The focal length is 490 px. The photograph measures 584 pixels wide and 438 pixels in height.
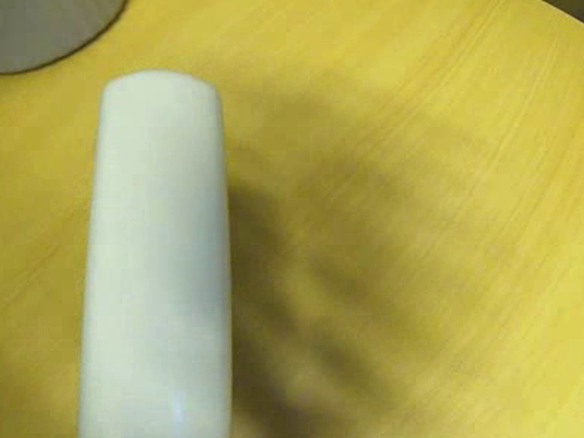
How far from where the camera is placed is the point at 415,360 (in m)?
0.187

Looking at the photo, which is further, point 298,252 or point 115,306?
point 298,252

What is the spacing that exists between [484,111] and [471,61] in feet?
0.141

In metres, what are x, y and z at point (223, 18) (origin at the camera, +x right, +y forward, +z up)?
(-0.033, 0.275, 0.146)

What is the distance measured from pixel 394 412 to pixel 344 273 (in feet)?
0.229

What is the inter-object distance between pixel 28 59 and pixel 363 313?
0.871ft

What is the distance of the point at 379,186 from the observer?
0.219 m

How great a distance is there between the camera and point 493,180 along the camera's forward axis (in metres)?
0.221

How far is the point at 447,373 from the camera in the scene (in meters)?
0.186

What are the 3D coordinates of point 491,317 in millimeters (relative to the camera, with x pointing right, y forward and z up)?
(93, 196, -45)

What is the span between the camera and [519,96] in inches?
9.58

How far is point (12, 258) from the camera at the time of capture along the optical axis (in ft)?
0.683

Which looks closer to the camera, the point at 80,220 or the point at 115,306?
the point at 115,306

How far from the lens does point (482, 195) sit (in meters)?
0.217

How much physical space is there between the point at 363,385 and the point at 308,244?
0.238 ft

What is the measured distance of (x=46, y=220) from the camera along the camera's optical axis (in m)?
0.217

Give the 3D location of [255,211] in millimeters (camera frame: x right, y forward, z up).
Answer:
(-16, 216, 4)

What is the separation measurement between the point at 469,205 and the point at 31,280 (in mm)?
216

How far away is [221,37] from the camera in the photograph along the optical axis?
26.7 cm

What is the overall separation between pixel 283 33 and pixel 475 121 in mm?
122
